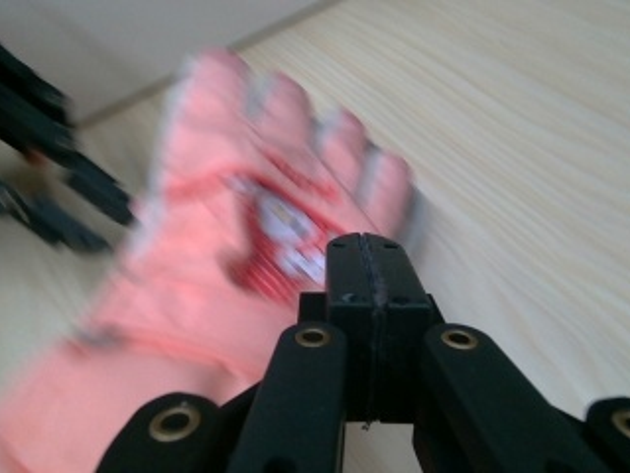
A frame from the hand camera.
Q: Estimate the camera's range to the spot at pixel x=386, y=135. No need to be exact.
A: 27 cm
Q: Which of the spot at pixel x=566, y=207 and the spot at pixel x=404, y=314 is at the front, depth-wise?
A: the spot at pixel x=404, y=314
Q: Which sits closer to the camera, the spot at pixel x=599, y=286 or the spot at pixel x=424, y=312, in this frame?
A: the spot at pixel x=424, y=312
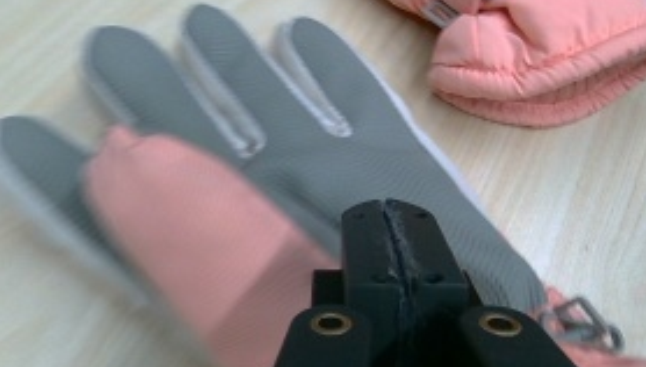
Q: Estimate the camera's range to the spot at pixel x=640, y=214. No need to be exact.
A: 19 cm
Q: Which of the spot at pixel x=212, y=286 and the spot at pixel x=609, y=184 is at the front, depth-wise?
A: the spot at pixel x=212, y=286
Q: Which sits closer to the camera, the spot at pixel x=528, y=145 or the spot at pixel x=356, y=326, in this frame?
A: the spot at pixel x=356, y=326
